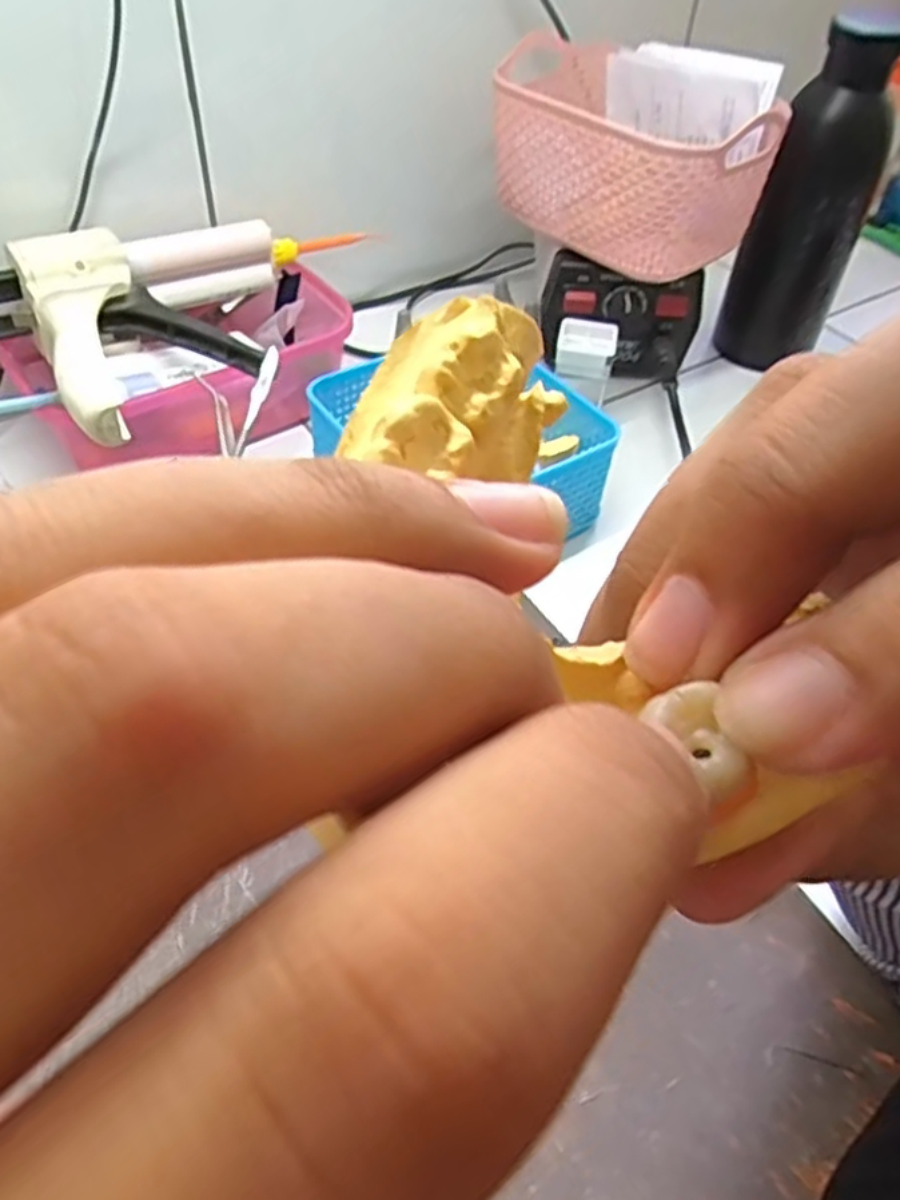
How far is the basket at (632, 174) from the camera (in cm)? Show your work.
Opposite edges: (493, 75), (773, 163)
Actual span ≈ 17.6 cm
Apparent span = √((773 − 493)² + (163 − 75)²) = 294 px
Focal length ≈ 870 px
Distance = focal length × actual span ÷ apparent span = 870 × 17.6 ÷ 294 = 52.1 cm
